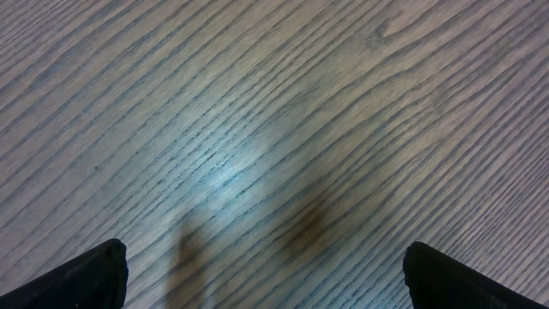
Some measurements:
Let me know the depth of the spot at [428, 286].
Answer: Approx. 0.081 m
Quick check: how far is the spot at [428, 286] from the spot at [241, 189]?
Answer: Approx. 0.096 m
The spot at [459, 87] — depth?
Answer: Approx. 0.159 m
